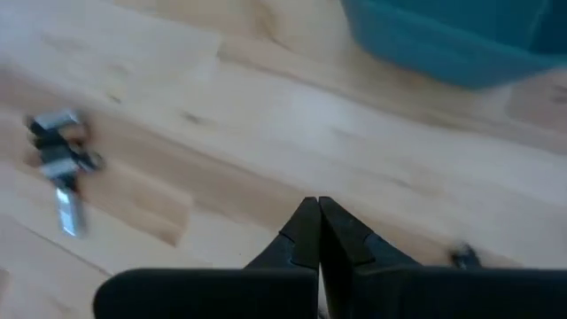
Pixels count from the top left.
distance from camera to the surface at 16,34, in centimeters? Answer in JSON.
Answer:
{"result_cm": 27.8}
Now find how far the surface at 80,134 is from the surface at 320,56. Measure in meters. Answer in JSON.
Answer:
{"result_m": 0.211}
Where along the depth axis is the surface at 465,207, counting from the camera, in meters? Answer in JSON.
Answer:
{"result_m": 0.190}
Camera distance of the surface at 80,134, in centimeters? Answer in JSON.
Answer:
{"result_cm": 24.2}
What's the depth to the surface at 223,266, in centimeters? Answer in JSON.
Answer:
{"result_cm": 21.9}
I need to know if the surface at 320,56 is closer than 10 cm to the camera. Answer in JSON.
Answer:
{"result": false}
